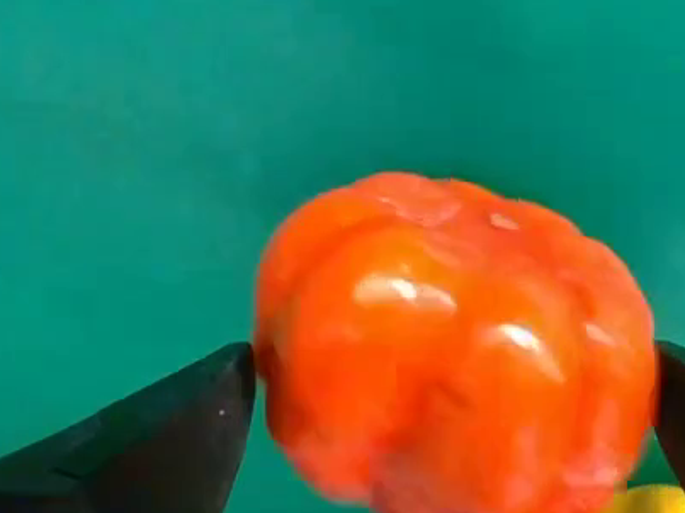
How far is pixel (182, 36) from where the picture was taken (meters)? Answer in a sentence.
Answer:
The picture puts pixel (182, 36) at a depth of 0.153 m.
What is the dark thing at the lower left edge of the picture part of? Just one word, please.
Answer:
Gripper
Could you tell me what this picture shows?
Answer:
A shiny, lobed orange-red object that looks like a pepper or tomato sits between two dark gripper fingers above a green surface, with a bit of something yellow at the lower right.
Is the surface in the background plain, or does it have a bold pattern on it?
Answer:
It looks plain, with no bold pattern on it.
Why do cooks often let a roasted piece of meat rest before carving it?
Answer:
To keep it juicy
What's the depth to pixel (213, 243) (meters)? Answer in a sentence.
Answer:
The picture puts pixel (213, 243) at a depth of 0.168 m.
Find the distance between the red pepper at pixel (456, 381) and the camera. (Unit: meters) Answer in a sentence.
Answer:
The distance from the camera to the red pepper at pixel (456, 381) comes out to 0.084 m.
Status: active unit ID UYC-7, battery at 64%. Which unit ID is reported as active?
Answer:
The active unit ID is UYC-7.
Checking: how far is pixel (167, 372) from my camera right now (meters)? Answer in a sentence.
Answer:
The camera depth at pixel (167, 372) is 0.184 m.
